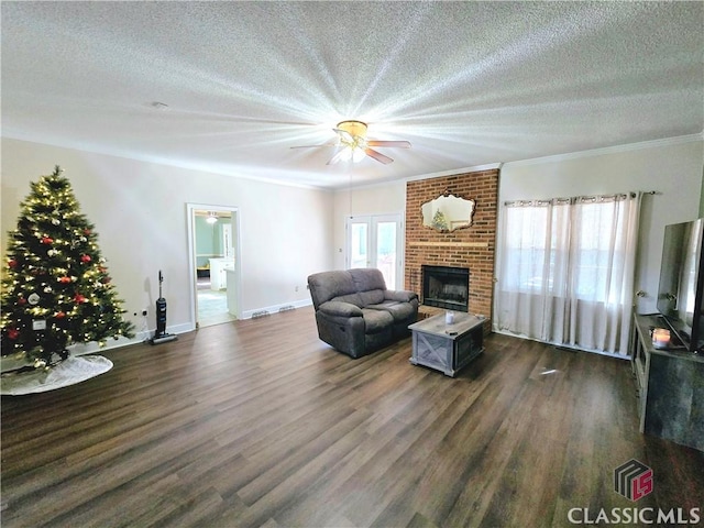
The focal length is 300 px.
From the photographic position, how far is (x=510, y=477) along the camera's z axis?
6.12ft

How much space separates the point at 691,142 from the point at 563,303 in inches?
85.9

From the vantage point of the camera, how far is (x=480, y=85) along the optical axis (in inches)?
84.4

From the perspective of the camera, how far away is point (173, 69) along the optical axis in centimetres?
196

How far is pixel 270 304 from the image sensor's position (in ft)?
19.6

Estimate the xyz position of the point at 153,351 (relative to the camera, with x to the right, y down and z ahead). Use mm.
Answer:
(-2627, 1157, 3906)

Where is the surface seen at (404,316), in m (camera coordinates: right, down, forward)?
(0.77, 0.77, 4.36)

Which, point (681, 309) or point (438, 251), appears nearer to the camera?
point (681, 309)

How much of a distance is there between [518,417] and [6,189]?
5.63 m

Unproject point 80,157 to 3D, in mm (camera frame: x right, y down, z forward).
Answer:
(-3385, -1325, 3686)

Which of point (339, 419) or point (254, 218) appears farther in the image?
point (254, 218)

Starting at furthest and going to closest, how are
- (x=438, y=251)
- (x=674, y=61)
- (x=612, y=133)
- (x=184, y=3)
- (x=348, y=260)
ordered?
(x=348, y=260)
(x=438, y=251)
(x=612, y=133)
(x=674, y=61)
(x=184, y=3)

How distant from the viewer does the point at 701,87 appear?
84.4 inches

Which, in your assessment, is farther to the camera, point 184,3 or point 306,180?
point 306,180

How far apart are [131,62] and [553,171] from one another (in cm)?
471

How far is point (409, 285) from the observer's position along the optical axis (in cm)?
566

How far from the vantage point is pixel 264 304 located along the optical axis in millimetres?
5875

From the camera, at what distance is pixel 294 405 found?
2.67 metres

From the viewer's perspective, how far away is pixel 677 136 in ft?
10.6

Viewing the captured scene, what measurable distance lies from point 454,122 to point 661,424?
2989 mm

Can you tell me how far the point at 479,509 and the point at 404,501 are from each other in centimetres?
41

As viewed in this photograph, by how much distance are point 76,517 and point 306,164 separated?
416 centimetres

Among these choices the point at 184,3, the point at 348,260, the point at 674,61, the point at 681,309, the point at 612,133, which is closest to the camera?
the point at 184,3
